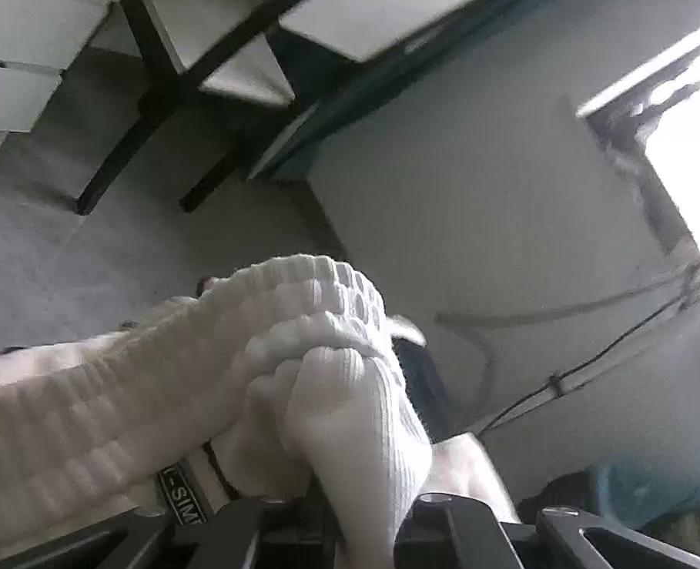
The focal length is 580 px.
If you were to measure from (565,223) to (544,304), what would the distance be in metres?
0.223

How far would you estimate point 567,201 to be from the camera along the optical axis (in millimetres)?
1440

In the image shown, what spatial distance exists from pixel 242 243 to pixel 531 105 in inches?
34.23

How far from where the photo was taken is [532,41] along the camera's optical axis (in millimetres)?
1455

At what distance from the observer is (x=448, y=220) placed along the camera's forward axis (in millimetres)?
1585

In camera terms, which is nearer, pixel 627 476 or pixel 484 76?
pixel 627 476

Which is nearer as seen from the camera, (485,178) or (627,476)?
(627,476)

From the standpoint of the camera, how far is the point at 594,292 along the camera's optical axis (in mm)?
1403

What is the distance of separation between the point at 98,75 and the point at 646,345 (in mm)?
1597

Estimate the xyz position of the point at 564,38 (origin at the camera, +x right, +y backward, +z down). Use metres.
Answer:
(0.589, -1.416, -0.696)

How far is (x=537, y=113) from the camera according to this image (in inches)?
57.79

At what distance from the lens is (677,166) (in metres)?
1.417

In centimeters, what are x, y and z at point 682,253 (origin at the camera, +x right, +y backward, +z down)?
(85.0, -129.6, -9.4)

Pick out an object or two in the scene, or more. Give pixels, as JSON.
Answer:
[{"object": "white ribbed knit sock", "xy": [350, 413]}]

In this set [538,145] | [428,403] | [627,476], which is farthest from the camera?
[538,145]

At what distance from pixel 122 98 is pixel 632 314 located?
4.750 ft

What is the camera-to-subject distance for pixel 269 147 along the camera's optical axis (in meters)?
1.581

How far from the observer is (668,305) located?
125.1 centimetres
